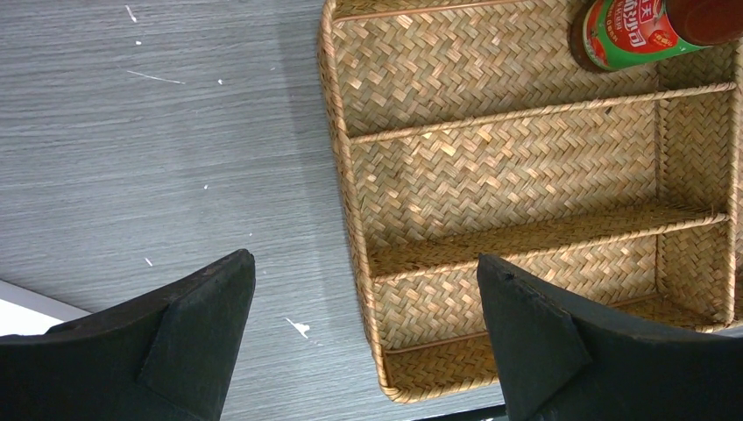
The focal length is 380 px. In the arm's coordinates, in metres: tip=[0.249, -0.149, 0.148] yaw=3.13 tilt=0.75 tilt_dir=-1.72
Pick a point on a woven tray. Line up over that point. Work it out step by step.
Woven tray: at (522, 158)
Where the gripper would land: (350, 226)
Gap right in the image ≈ 0.136 m
Gap up in the image ≈ 0.041 m
Image right, in the arm's axes = (cos(yaw), sin(yaw)) = (cos(3.13), sin(3.13)) = (-1.000, 0.012)
Image up, in the arm's axes = (-sin(yaw), cos(yaw)) = (-0.012, -1.000)
Move = gap right * image right + gap up * image up = 0.136 * (-1.000, 0.012) + 0.041 * (-0.012, -1.000) = (-0.136, -0.039) m
Goal = tip + move = (0.249, -0.149) + (-0.136, -0.039) = (0.113, -0.188) m
Distance to move = sqrt((-0.136)^2 + (-0.039)^2) = 0.141 m
Lined up to begin with (within 0.02 m)? 0.141 >= 0.02, so no
